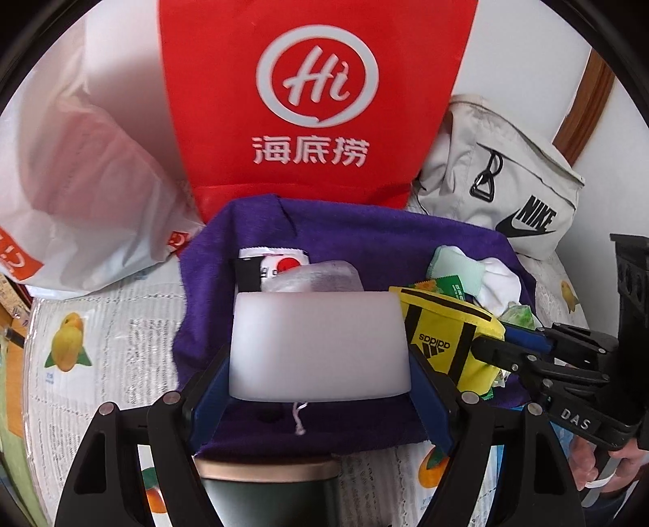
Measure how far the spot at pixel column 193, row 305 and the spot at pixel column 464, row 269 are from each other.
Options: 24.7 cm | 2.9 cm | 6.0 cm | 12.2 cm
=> 24.7 cm
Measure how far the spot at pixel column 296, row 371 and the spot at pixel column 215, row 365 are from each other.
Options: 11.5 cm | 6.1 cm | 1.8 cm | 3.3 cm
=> 3.3 cm
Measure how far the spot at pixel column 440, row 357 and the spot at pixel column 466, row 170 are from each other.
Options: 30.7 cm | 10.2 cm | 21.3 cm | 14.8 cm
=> 21.3 cm
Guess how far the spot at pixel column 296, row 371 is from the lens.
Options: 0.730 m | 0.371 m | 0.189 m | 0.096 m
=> 0.096 m
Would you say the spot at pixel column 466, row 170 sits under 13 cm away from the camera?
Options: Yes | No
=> No
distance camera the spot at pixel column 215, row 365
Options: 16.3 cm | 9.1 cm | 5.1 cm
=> 9.1 cm
